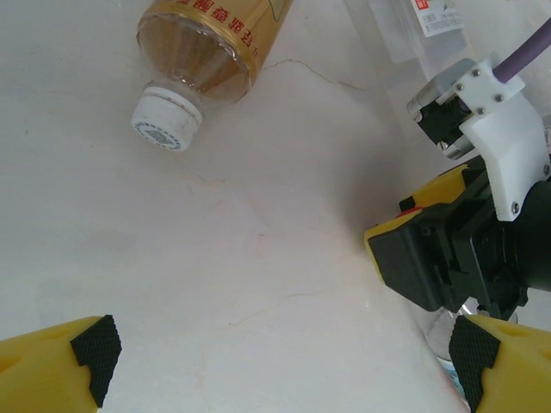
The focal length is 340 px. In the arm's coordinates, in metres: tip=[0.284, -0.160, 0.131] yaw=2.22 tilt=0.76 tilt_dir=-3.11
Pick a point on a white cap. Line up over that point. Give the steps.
White cap: at (167, 120)
Spot straight below the gripper: (185, 294)
Offset right in the image ≈ -0.021 m
Offset up in the image ≈ 0.083 m
Image right, in the arm's axes = (cos(yaw), sin(yaw)) = (cos(2.22), sin(2.22)) = (-0.605, 0.797)
Image up, in the arm's axes = (-sin(yaw), cos(yaw)) = (-0.797, -0.605)
Move = offset right × image right + offset up × image up = -0.021 × (-0.605, 0.797) + 0.083 × (-0.797, -0.605) = (-0.053, -0.067) m
Target = tip + move = (0.284, -0.160) + (-0.053, -0.067) = (0.231, -0.227) m
Length of the move = √((-0.053)² + (-0.067)²) = 0.085 m
Lined up to begin with (within 0.02 m)? 0.085 ≥ 0.02, so no
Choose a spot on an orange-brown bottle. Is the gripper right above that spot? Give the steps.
Orange-brown bottle: at (205, 47)
Spot straight below the gripper: (185, 294)
Offset right in the image ≈ -0.007 m (measured in the arm's xy plane; from this camera angle, the point appears right of the landing spot)
Offset up in the image ≈ 0.117 m
Image right, in the arm's axes = (cos(yaw), sin(yaw)) = (cos(2.22), sin(2.22)) = (-0.605, 0.797)
Image up, in the arm's axes = (-sin(yaw), cos(yaw)) = (-0.797, -0.605)
Move = offset right × image right + offset up × image up = -0.007 × (-0.605, 0.797) + 0.117 × (-0.797, -0.605) = (-0.089, -0.076) m
Target = tip + move = (0.284, -0.160) + (-0.089, -0.076) = (0.195, -0.236) m
Length of the move = √((-0.089)² + (-0.076)²) = 0.117 m
Lined up (within 0.02 m)? 0.117 ≥ 0.02, so no
